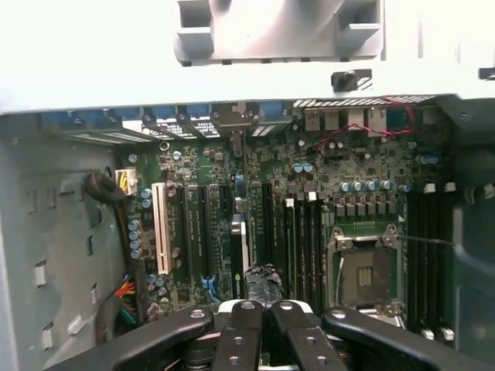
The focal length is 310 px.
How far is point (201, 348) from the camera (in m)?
0.094
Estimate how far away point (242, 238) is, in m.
0.225
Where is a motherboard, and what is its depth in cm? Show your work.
Location: (303, 204)
Edges: (128, 217), (408, 207)
Size in pixels = sqrt((408 - 128)^2 + (217 - 207)^2) = 280 px
Actual size: about 27.6 cm
Distance = focal length * actual size / size in pixels = 310 * 27.6 / 280 = 30.6 cm
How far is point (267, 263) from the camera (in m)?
0.300
